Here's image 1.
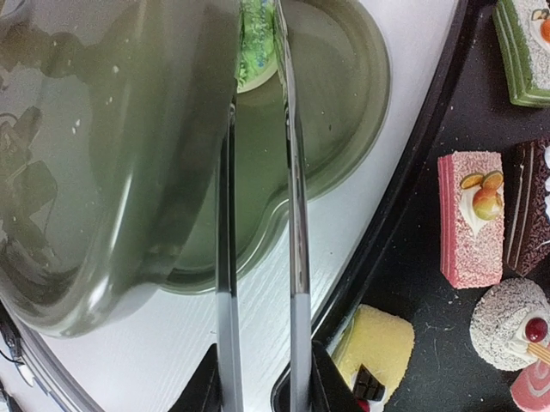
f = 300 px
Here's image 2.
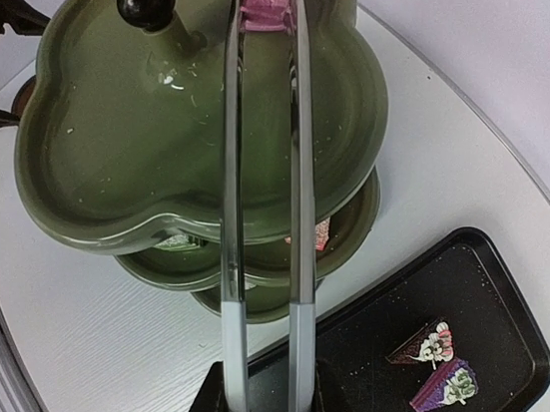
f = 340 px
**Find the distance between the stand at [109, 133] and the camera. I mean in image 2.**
About 5.9 inches.

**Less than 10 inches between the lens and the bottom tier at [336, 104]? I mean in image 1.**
Yes.

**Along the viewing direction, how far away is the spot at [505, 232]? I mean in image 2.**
About 14.2 inches.

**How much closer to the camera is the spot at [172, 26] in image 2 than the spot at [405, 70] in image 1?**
1.1 inches.

